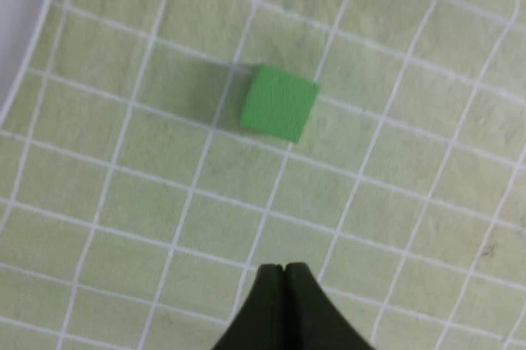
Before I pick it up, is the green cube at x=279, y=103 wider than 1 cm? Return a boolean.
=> true
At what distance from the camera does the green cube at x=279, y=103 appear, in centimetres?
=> 22.7
